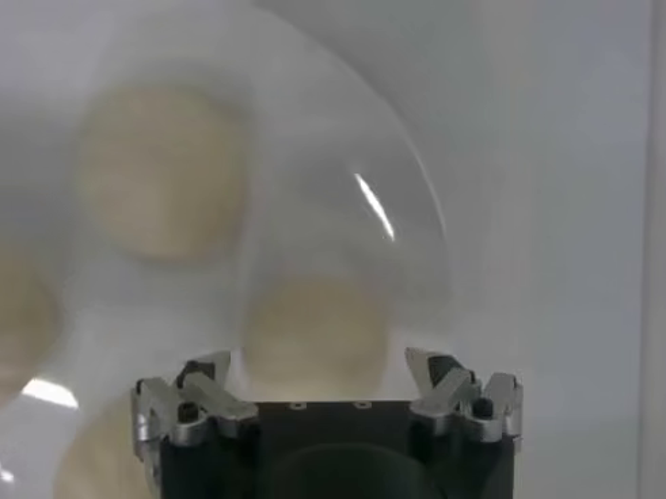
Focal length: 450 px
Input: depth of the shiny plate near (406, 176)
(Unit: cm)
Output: It's roughly 25.8 cm from the lens.
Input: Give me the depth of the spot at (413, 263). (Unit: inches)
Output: The depth is 10.3 in.
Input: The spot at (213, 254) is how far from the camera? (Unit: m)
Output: Estimated at 0.225 m.
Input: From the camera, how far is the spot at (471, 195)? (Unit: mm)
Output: Approximately 284 mm.
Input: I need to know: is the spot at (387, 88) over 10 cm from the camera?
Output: Yes.
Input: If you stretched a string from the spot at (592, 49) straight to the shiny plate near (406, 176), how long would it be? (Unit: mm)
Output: Approximately 172 mm.
